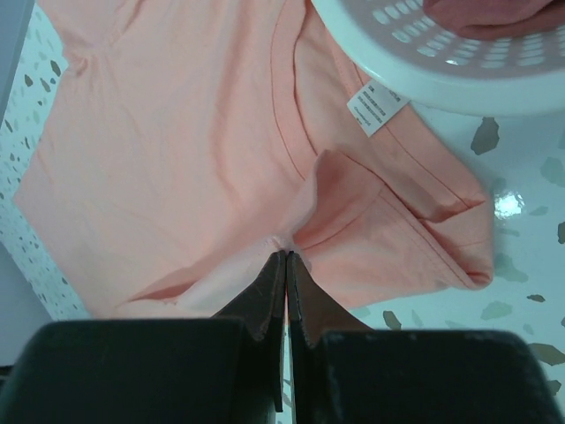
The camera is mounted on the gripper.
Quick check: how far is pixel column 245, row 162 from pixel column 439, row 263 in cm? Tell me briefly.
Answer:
Roughly 16.7 centimetres.
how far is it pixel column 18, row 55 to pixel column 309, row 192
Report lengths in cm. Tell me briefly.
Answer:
About 42.5 centimetres, straight-line.
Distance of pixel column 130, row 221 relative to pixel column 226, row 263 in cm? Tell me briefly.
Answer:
approx 16.0 centimetres
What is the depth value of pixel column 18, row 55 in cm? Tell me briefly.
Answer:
42.0 centimetres, roughly.
